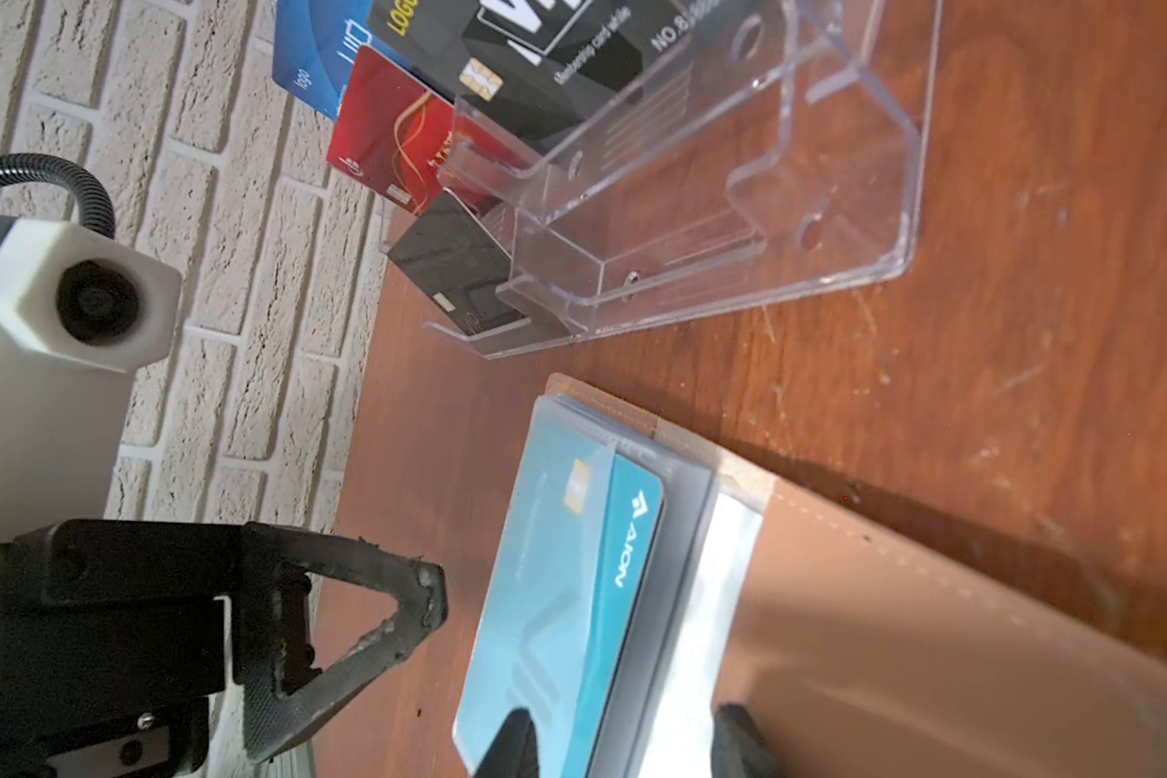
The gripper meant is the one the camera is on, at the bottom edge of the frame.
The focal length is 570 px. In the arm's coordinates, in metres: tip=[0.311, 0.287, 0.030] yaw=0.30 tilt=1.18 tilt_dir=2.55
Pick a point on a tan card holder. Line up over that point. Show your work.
Tan card holder: at (994, 752)
Spot straight below the gripper: (705, 726)
Error right in the picture ≈ 0.048 m
Error up in the picture ≈ 0.003 m
Picture right, in the arm's axes = (cos(yaw), sin(yaw)) = (cos(0.30), sin(0.30)) = (0.955, 0.296)
Picture up, in the arm's axes = (-sin(yaw), cos(yaw)) = (-0.296, 0.955)
Move = error right × picture right + error up × picture up = 0.048 × (0.955, 0.296) + 0.003 × (-0.296, 0.955) = (0.045, 0.017) m
Target = tip + move = (0.311, 0.287) + (0.045, 0.017) = (0.356, 0.304) m
Length of the move = √(0.045² + 0.017²) = 0.048 m
Already lined up (within 0.02 m)? 0.048 ≥ 0.02, so no
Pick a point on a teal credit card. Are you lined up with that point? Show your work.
Teal credit card: at (586, 500)
Spot straight below the gripper: (705, 726)
Error right in the picture ≈ -0.024 m
Error up in the picture ≈ 0.042 m
Picture right, in the arm's axes = (cos(yaw), sin(yaw)) = (cos(0.30), sin(0.30)) = (0.955, 0.296)
Picture up, in the arm's axes = (-sin(yaw), cos(yaw)) = (-0.296, 0.955)
Move = error right × picture right + error up × picture up = -0.024 × (0.955, 0.296) + 0.042 × (-0.296, 0.955) = (-0.035, 0.033) m
Target = tip + move = (0.311, 0.287) + (-0.035, 0.033) = (0.276, 0.320) m
Length of the move = √((-0.035)² + 0.033²) = 0.048 m
Lined up (within 0.02 m)? 0.048 ≥ 0.02, so no
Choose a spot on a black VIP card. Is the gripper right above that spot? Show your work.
Black VIP card: at (529, 10)
Spot straight below the gripper: (705, 726)
Error right in the picture ≈ 0.007 m, after correcting for the viewing angle (in raw pixels, the point is left of the landing spot)
Error up in the picture ≈ 0.128 m
Picture right, in the arm's axes = (cos(yaw), sin(yaw)) = (cos(0.30), sin(0.30)) = (0.955, 0.296)
Picture up, in the arm's axes = (-sin(yaw), cos(yaw)) = (-0.296, 0.955)
Move = error right × picture right + error up × picture up = 0.007 × (0.955, 0.296) + 0.128 × (-0.296, 0.955) = (-0.031, 0.124) m
Target = tip + move = (0.311, 0.287) + (-0.031, 0.124) = (0.280, 0.411) m
Length of the move = √((-0.031)² + 0.124²) = 0.128 m
Lined up (within 0.02 m)? 0.128 ≥ 0.02, so no
